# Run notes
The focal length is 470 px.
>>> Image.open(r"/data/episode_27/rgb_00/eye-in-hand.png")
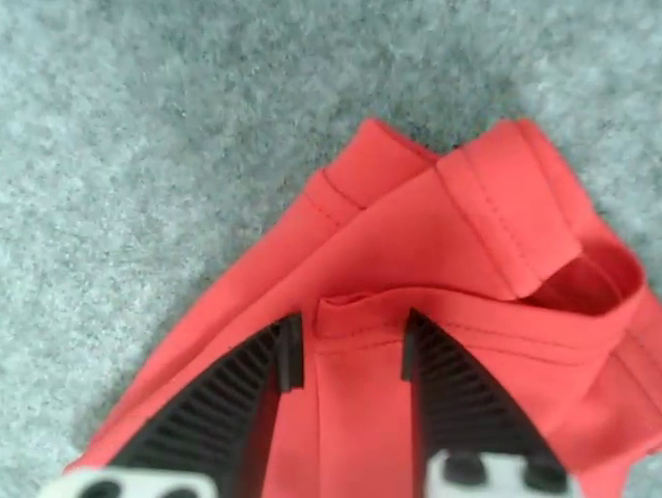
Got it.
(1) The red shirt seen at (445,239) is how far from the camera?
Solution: Roughly 0.124 metres.
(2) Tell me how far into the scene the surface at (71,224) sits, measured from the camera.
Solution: Roughly 0.142 metres.
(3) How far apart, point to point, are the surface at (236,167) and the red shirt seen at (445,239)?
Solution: Roughly 0.063 metres.
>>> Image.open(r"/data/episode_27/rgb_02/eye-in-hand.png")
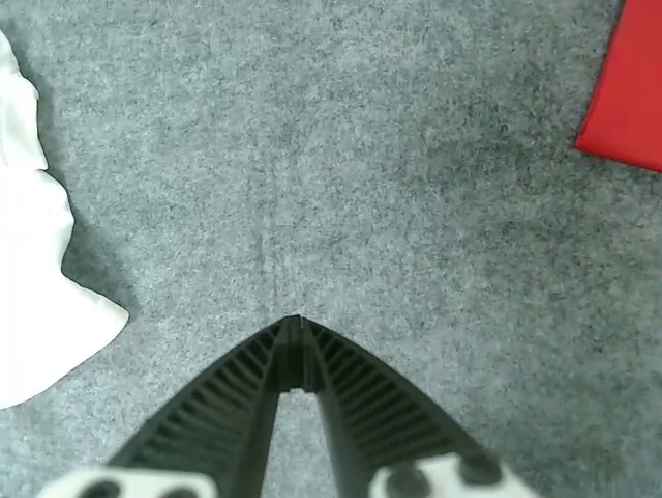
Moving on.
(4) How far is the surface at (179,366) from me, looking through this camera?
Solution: Roughly 0.271 metres.
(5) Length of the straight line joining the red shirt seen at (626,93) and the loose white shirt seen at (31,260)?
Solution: Roughly 0.318 metres.
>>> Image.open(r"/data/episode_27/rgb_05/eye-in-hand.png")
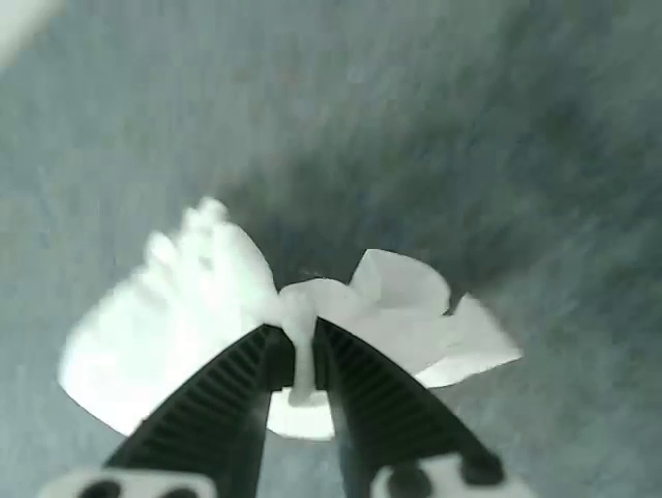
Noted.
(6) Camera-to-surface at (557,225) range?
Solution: Roughly 0.247 metres.
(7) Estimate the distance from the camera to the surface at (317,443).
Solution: Roughly 0.284 metres.
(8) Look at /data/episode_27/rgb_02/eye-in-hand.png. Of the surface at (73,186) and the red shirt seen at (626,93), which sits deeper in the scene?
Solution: The surface at (73,186).
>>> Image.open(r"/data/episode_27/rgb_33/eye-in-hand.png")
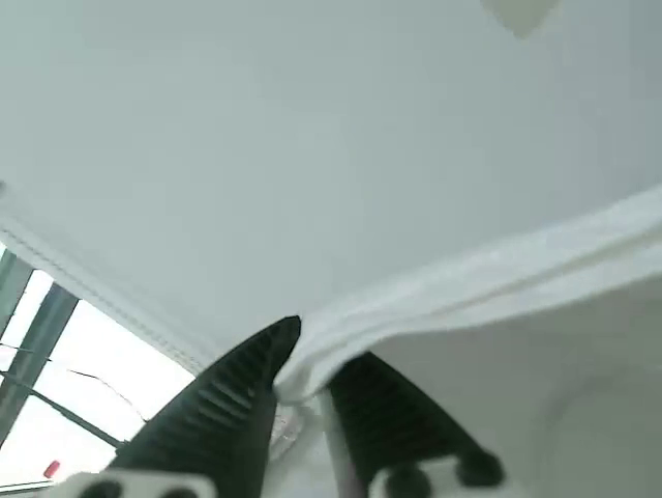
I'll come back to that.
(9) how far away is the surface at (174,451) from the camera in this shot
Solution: Roughly 0.084 metres.
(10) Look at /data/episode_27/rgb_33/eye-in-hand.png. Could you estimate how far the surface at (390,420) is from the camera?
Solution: Roughly 0.094 metres.
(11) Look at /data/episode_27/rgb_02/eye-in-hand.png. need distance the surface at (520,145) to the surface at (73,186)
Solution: Roughly 0.250 metres.
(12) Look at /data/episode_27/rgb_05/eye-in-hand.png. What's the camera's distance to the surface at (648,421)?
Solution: Roughly 0.226 metres.
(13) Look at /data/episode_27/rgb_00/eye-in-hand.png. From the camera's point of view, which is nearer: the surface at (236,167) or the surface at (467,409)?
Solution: The surface at (467,409).
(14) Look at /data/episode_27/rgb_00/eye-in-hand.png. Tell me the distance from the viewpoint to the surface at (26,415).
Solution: Roughly 0.164 metres.
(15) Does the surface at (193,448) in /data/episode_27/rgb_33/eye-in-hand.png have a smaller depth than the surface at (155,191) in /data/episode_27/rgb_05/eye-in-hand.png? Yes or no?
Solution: Yes.
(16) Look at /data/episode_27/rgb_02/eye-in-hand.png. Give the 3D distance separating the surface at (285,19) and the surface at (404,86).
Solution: Roughly 0.075 metres.
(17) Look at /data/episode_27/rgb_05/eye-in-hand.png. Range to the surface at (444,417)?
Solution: Roughly 0.090 metres.
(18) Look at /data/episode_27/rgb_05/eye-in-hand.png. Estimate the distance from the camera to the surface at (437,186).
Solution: Roughly 0.268 metres.
